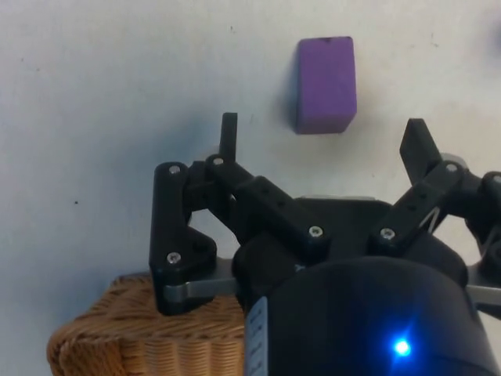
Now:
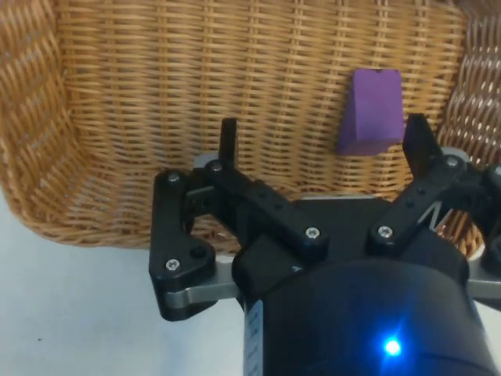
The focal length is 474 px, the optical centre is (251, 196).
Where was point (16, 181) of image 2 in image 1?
out of view
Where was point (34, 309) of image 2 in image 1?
out of view
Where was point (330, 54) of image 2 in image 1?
hidden
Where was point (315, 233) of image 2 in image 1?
moved
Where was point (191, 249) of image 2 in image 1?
moved
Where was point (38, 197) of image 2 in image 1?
out of view
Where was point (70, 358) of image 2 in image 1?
out of view
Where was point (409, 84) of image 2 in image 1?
hidden
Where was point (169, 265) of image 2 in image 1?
moved
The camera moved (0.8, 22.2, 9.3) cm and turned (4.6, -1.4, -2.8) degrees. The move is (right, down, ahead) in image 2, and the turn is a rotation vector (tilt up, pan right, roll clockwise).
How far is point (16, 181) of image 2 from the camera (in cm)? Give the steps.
Same point in image 1: out of view, so can't triangulate
Estimated depth ≈ 27.9 cm
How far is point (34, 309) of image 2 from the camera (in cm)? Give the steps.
Same point in image 1: out of view, so can't triangulate
Estimated depth ≈ 42.6 cm
